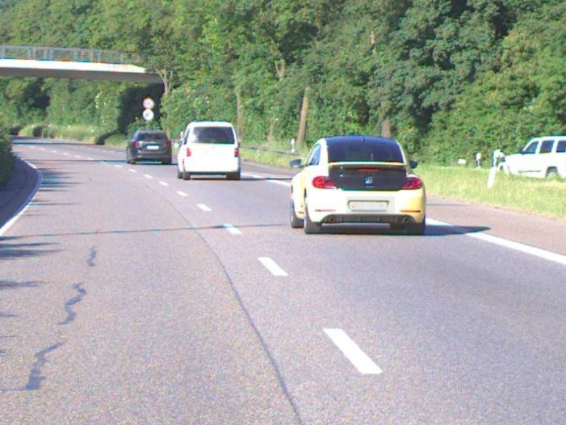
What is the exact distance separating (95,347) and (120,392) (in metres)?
3.43

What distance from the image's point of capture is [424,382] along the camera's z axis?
1711cm

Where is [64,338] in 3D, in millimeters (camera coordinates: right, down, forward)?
(-1602, 916, 20308)

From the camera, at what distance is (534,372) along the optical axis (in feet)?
59.1

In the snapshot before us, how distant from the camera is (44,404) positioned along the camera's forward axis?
15.5 metres

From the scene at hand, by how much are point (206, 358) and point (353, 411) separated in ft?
12.1

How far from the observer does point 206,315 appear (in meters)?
22.9

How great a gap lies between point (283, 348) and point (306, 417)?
4685 millimetres

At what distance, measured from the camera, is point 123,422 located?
47.5 ft

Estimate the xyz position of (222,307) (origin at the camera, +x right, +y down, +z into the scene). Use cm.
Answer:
(-53, 82, 2414)

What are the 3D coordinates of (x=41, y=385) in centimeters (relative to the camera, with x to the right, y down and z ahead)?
(-145, 103, 1663)

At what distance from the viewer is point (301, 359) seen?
18883 mm

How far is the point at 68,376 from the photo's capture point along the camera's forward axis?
17301 mm

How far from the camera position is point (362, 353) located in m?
19.3

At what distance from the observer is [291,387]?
660 inches
